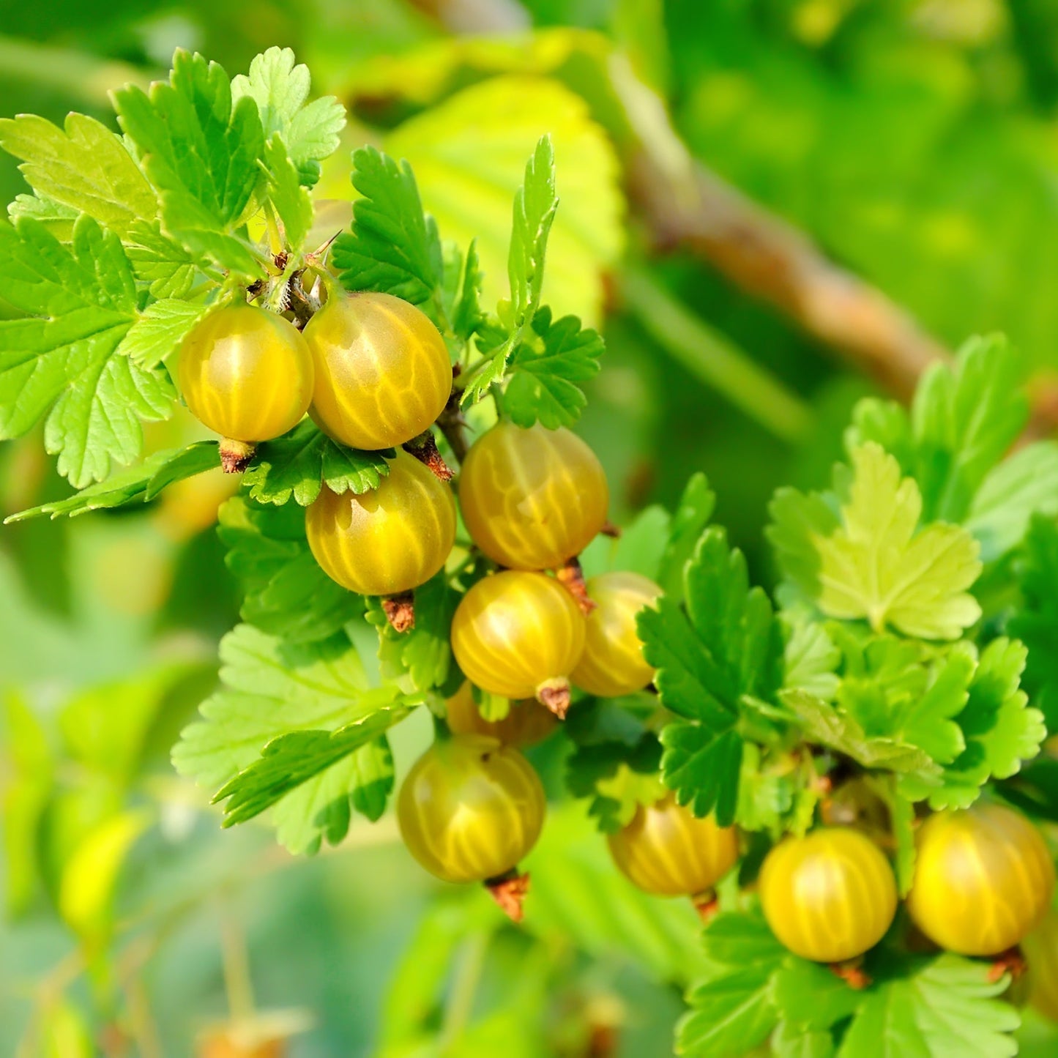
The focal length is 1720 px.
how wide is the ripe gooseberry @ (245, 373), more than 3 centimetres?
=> no
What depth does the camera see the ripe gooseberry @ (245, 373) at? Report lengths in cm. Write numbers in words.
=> nineteen centimetres
